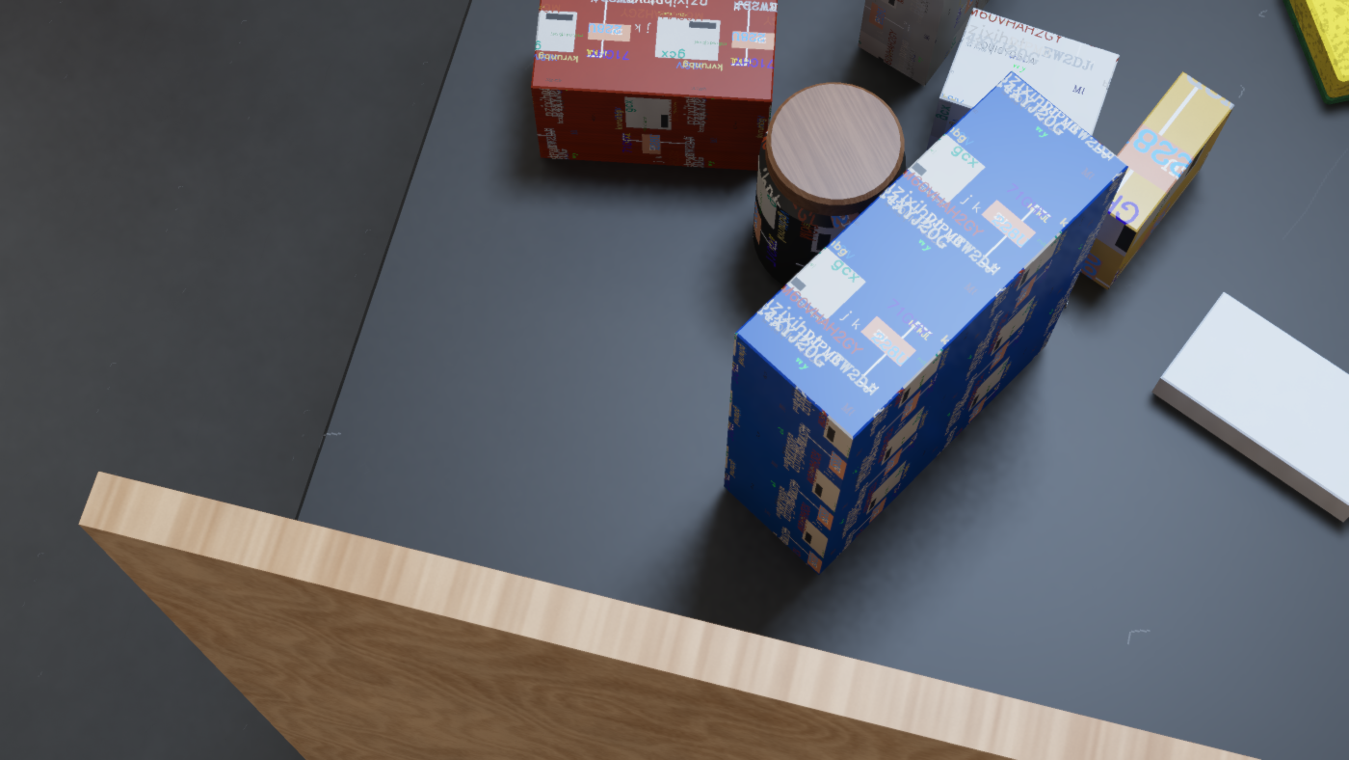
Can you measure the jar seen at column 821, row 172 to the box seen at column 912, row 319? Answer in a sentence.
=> I'd say 14.2 cm.
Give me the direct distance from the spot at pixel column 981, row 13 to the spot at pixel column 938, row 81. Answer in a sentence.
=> My estimate is 7.2 cm.
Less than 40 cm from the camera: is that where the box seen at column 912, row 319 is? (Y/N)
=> N
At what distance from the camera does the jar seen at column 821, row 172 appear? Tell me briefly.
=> Depth: 88.1 cm.
